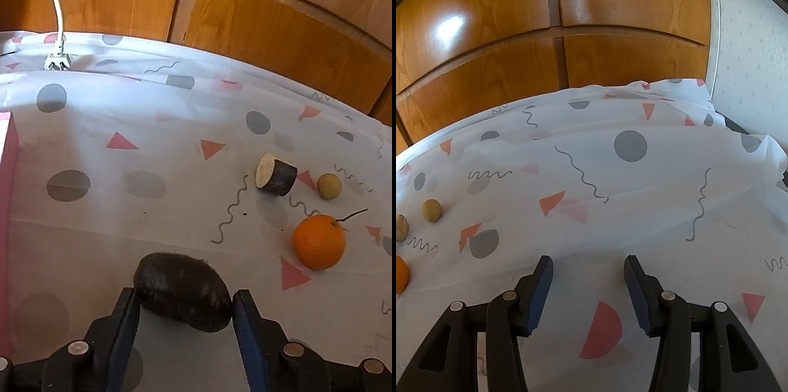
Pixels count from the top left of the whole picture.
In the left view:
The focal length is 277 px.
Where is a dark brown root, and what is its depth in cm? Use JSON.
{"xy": [178, 287], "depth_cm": 10.6}
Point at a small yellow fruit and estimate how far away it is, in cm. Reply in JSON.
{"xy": [329, 186], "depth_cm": 23.4}
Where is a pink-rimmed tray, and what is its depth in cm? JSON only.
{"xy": [1, 225], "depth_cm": 12.5}
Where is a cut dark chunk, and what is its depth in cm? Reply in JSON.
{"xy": [275, 178], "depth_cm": 20.6}
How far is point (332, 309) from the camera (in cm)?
16.4
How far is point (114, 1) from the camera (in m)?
0.292
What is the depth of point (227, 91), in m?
0.275
